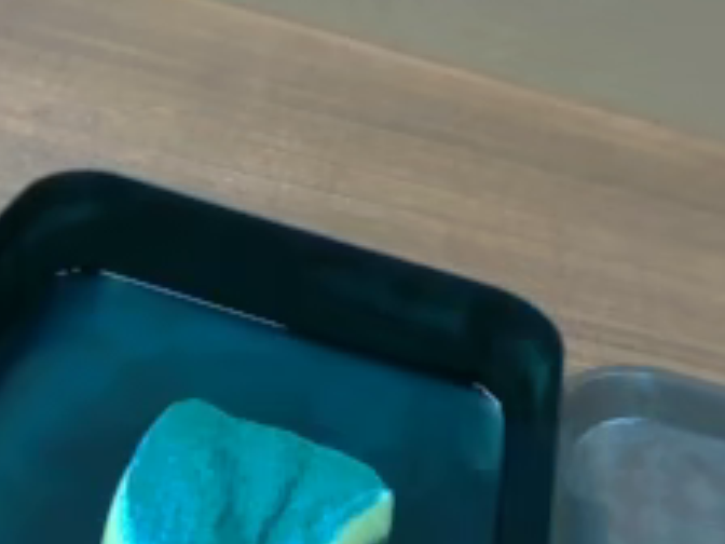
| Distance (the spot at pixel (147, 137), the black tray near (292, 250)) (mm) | 140 |
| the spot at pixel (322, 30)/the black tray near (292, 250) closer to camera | black tray near (292, 250) |
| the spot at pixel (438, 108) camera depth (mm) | 558 |
